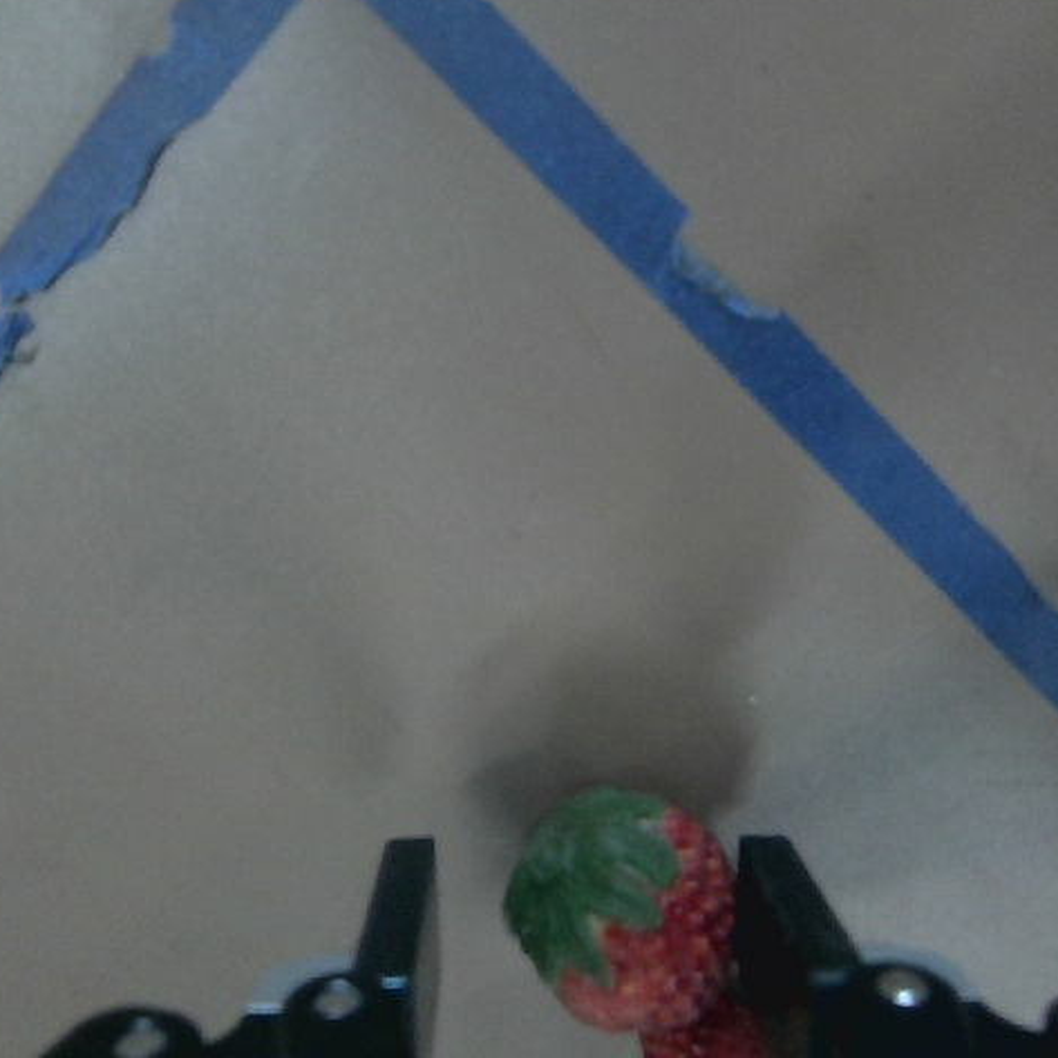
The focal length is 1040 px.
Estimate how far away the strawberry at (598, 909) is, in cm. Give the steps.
Physical size ≈ 3.2 cm
Opposite edges: (504, 909), (732, 909)
Apparent size = 732 − 504 = 228 px
Depth = focal length × physical size ÷ apparent size = 1040 × 3.2 ÷ 228 = 14.6 cm
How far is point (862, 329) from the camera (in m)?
0.126
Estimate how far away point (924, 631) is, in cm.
14.2
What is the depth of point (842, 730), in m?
0.150
